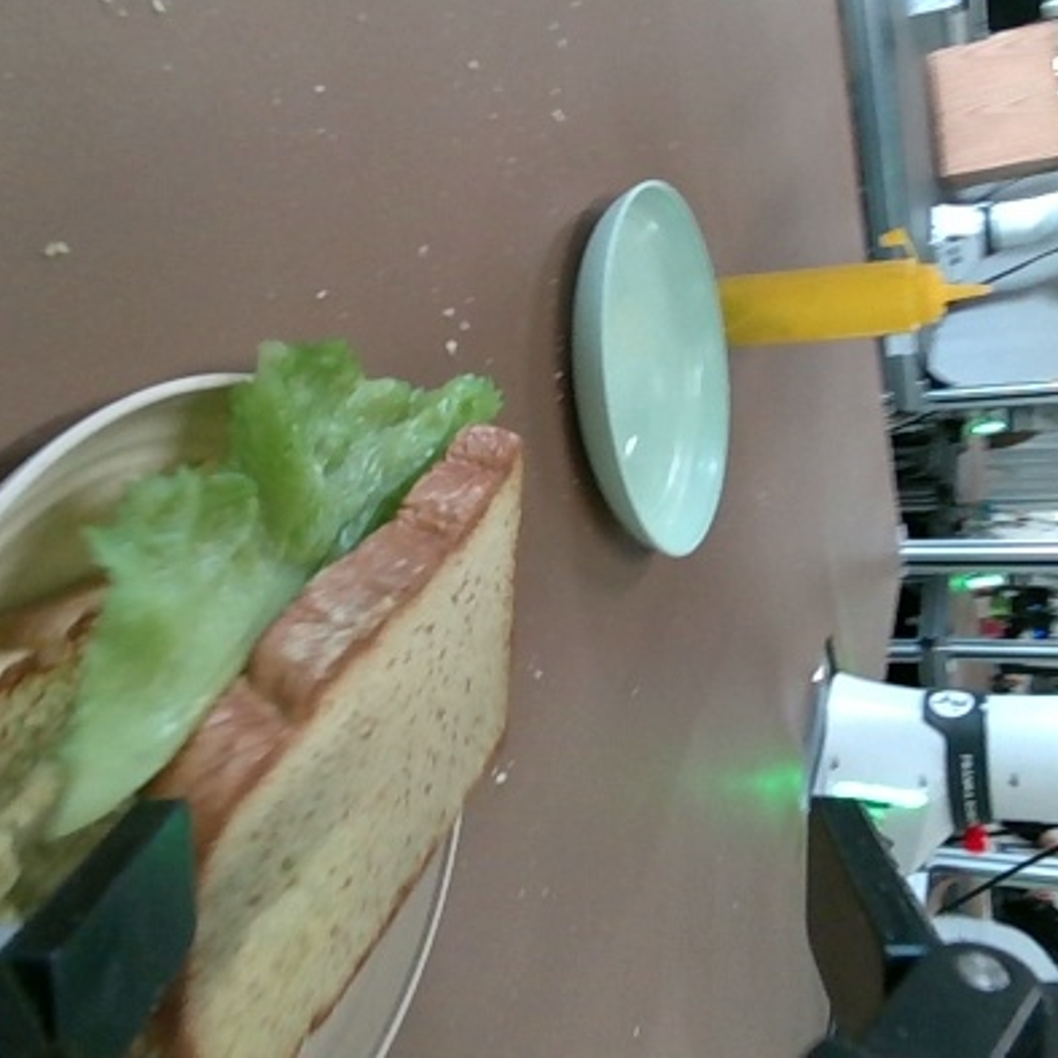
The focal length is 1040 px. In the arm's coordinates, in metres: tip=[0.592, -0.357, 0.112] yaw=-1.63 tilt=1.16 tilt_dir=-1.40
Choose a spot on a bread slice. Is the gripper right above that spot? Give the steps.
Bread slice: pixel (326, 777)
Where the gripper would land: (254, 793)
Error right in the picture ≈ 0.024 m
Error up in the picture ≈ -0.003 m
Picture right, in the arm's axes = (cos(yaw), sin(yaw)) = (cos(-1.63), sin(-1.63)) = (-0.059, -0.998)
Picture up, in the arm's axes = (-sin(yaw), cos(yaw)) = (0.998, -0.059)
Move = error right · picture right + error up · picture up = 0.024 · (-0.059, -0.998) + (-0.003) · (0.998, -0.059) = (-0.004, -0.024) m
Goal = tip + move = (0.592, -0.357) + (-0.004, -0.024) = (0.588, -0.381) m
Length of the move = √((-0.004)² + (-0.024)²) = 0.024 m
Lined up (within 0.02 m)? 0.024 ≥ 0.02, so no
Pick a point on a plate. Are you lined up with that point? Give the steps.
Plate: pixel (648, 312)
Where the gripper would land: (254, 793)
Error right in the picture ≈ 0.393 m
Error up in the picture ≈ 0.176 m
Picture right, in the arm's axes = (cos(yaw), sin(yaw)) = (cos(-1.63), sin(-1.63)) = (-0.059, -0.998)
Picture up, in the arm's axes = (-sin(yaw), cos(yaw)) = (0.998, -0.059)
Move = error right · picture right + error up · picture up = 0.393 · (-0.059, -0.998) + 0.176 · (0.998, -0.059) = (0.152, -0.403) m
Goal = tip + move = (0.592, -0.357) + (0.152, -0.403) = (0.744, -0.760) m
Length of the move = √(0.152² + (-0.403)²) = 0.431 m
Lined up (within 0.02 m)? 0.431 ≥ 0.02, so no
